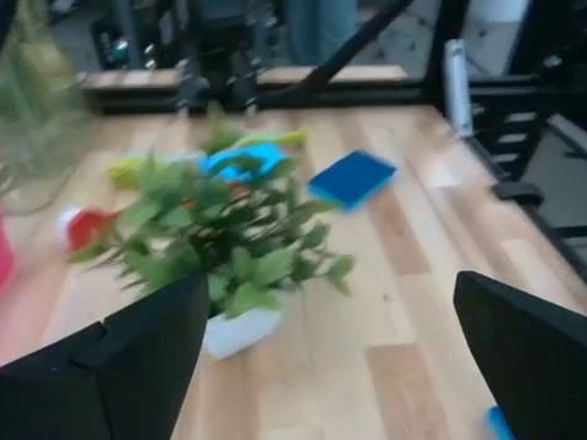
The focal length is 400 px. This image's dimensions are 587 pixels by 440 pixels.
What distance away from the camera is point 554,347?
70mm

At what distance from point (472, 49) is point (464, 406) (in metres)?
3.45

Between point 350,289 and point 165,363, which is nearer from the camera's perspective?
point 165,363

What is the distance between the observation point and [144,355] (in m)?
0.07

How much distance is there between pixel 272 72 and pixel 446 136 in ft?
1.14

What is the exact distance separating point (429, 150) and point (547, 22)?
239.1 cm

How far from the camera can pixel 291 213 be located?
0.27 m

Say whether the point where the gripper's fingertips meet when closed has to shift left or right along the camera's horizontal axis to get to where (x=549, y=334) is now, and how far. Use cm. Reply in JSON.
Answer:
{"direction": "right", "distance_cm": 3.5}

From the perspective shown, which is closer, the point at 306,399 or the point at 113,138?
the point at 306,399

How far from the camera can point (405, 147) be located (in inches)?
22.01

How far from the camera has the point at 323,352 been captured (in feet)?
1.03

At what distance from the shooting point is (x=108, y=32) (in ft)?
7.23

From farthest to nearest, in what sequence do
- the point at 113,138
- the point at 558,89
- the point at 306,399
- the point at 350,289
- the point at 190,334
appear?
the point at 558,89 → the point at 113,138 → the point at 350,289 → the point at 306,399 → the point at 190,334

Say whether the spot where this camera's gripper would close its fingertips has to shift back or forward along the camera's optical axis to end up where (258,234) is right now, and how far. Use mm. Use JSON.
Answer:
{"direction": "forward", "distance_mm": 154}

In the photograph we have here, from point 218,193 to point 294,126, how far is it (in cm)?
37.7

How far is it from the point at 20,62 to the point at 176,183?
13.60 inches

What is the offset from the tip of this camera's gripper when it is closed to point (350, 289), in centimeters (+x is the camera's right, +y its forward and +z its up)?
(4.1, 25.6, -4.4)

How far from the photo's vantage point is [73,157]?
51.4 centimetres

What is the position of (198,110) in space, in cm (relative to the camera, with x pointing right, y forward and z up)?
(-14.7, 61.5, 16.9)

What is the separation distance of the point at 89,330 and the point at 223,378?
0.25 m

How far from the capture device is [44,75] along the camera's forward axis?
1.542ft

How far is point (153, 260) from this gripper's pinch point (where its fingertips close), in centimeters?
13.7

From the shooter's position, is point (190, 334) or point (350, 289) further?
point (350, 289)

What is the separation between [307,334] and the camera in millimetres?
328

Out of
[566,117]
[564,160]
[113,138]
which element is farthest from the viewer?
[566,117]

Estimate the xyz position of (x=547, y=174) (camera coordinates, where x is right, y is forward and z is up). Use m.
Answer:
(1.284, 1.974, 0.232)

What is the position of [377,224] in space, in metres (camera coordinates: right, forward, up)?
(0.092, 0.434, -0.005)
